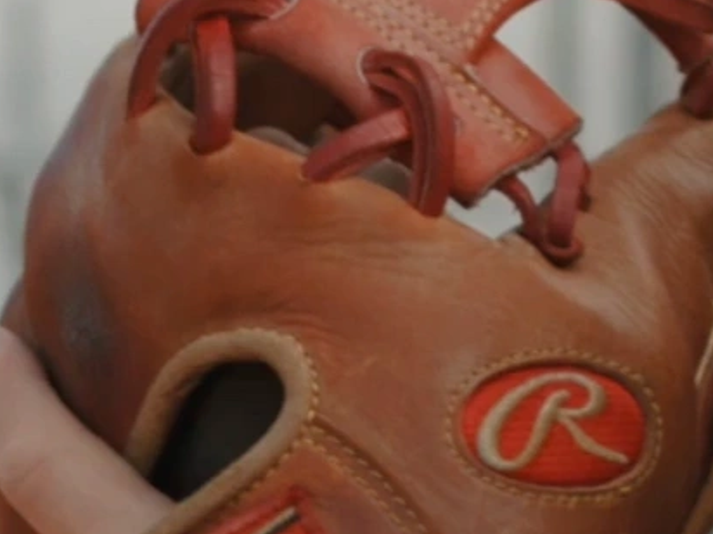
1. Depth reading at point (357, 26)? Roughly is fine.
86 centimetres
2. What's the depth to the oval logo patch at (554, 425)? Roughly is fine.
82 centimetres
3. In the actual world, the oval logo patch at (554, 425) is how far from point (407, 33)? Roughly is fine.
10 centimetres
